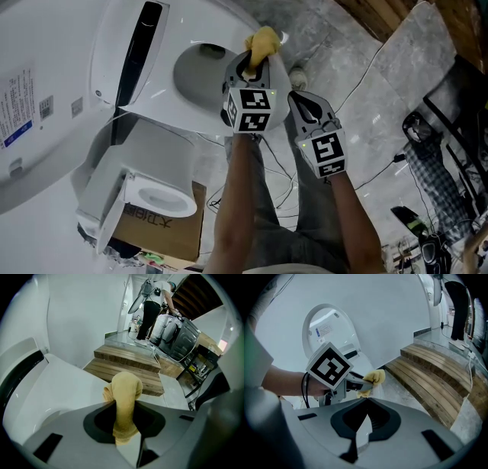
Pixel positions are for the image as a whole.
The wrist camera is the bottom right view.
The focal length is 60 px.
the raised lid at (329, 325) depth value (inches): 13
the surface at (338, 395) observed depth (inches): 5
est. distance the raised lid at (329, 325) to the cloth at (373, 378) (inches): 20
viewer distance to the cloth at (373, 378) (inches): 8
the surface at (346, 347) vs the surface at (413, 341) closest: surface at (346, 347)
